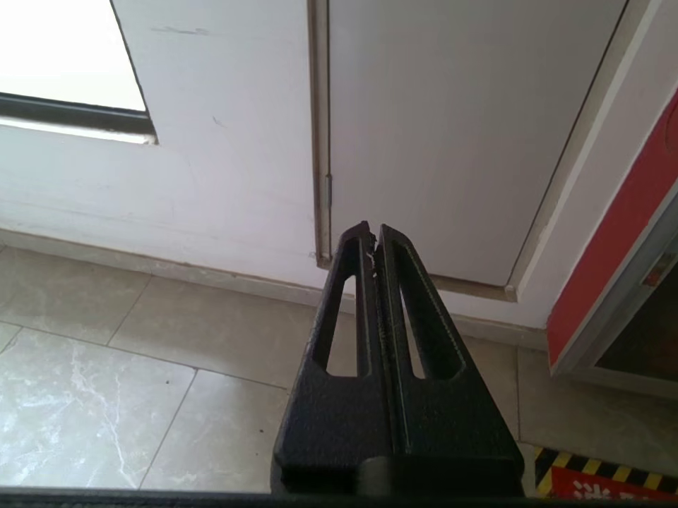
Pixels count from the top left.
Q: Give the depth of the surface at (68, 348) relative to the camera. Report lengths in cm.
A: Approximately 133.6 centimetres.
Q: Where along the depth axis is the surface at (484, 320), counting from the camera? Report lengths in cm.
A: 132.9 centimetres or so.
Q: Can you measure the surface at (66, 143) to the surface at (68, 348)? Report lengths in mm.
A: It comes to 594 millimetres.
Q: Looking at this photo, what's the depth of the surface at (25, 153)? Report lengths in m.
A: The depth is 1.267 metres.
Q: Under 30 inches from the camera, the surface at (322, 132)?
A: no
